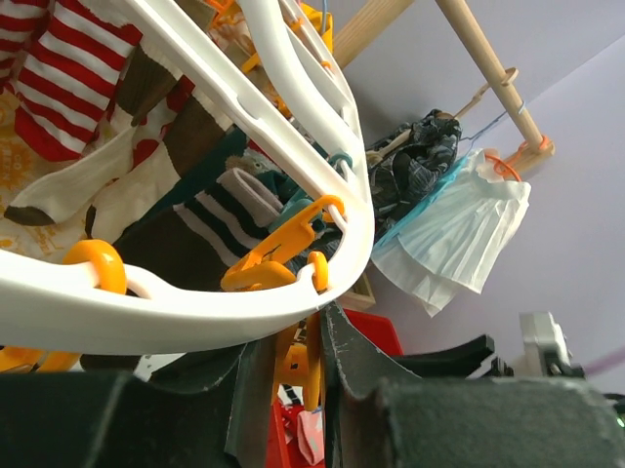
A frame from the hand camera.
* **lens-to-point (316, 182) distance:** 166 millimeters
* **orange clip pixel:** (295, 364)
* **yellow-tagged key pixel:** yellow-tagged key not found
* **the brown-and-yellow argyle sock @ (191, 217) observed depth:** brown-and-yellow argyle sock not visible
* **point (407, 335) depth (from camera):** 920 millimeters
